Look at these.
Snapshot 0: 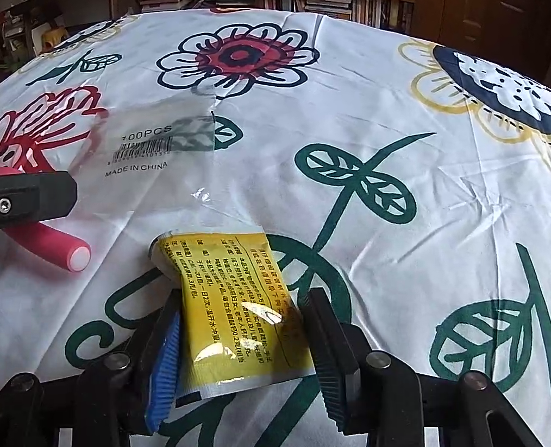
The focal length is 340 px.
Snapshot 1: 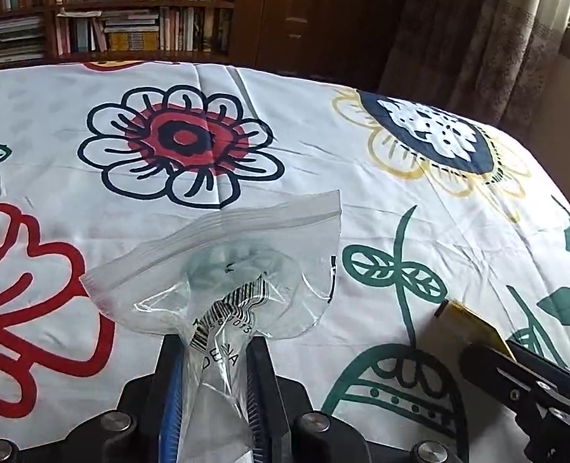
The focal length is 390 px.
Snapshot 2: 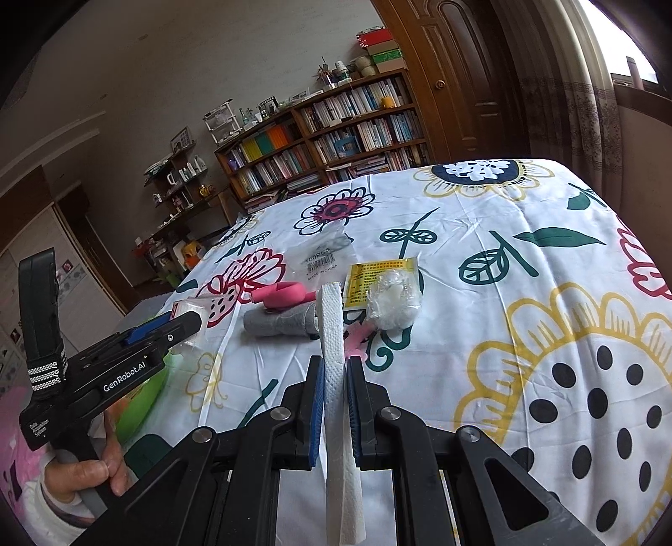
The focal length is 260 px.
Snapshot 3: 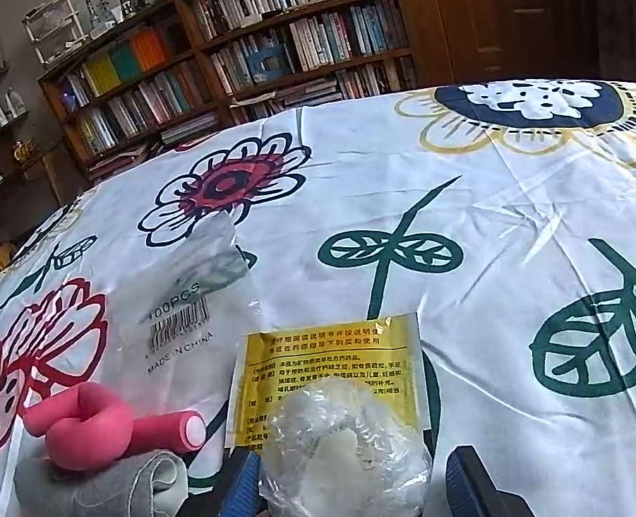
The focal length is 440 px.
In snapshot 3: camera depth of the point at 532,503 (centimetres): 9.5
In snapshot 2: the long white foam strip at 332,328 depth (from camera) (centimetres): 12.5
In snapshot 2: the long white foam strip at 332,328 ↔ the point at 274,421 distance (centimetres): 6.1
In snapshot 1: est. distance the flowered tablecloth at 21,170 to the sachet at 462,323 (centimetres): 27.7
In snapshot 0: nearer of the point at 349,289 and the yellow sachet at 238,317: yellow sachet at 238,317
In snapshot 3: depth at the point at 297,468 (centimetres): 9.9
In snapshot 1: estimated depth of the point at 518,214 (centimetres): 31.4
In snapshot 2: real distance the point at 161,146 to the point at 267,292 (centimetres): 296.2
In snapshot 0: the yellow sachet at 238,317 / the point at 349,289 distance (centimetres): 4.7
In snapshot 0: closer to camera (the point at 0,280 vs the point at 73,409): point at 73,409
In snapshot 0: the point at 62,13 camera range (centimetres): 199.6
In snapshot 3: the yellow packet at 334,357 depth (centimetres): 15.4
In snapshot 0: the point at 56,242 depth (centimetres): 11.2
